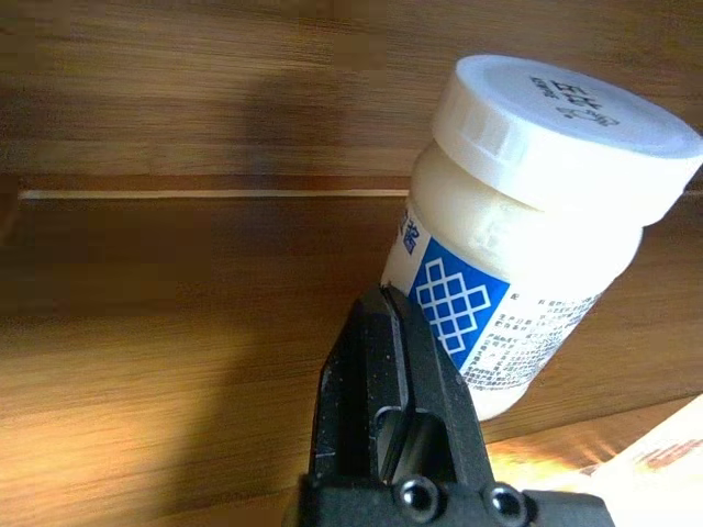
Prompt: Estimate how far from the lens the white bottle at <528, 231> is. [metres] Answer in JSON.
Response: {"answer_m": 0.083}

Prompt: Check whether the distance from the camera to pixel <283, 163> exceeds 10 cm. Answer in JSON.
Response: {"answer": true}

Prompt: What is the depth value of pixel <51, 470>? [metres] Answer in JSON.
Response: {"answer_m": 0.108}

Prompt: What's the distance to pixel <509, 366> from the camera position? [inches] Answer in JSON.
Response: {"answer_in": 4.2}

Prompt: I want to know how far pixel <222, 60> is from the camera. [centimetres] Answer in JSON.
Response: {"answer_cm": 18.6}

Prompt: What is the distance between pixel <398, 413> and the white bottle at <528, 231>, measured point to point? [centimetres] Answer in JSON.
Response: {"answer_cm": 4.3}

